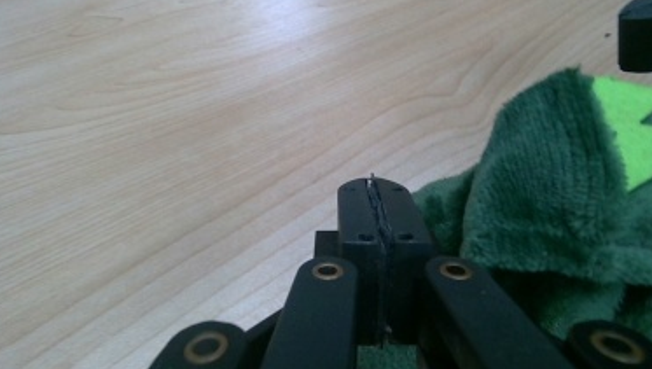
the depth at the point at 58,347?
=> 0.145m.
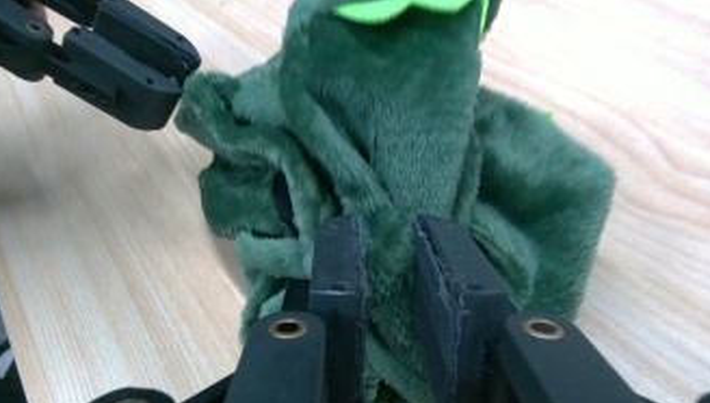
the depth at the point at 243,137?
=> 0.146m.
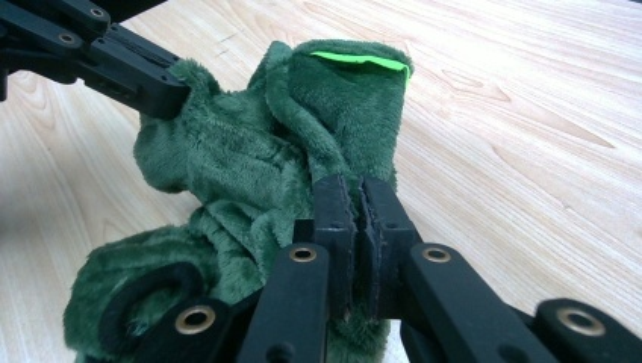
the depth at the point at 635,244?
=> 0.180m.
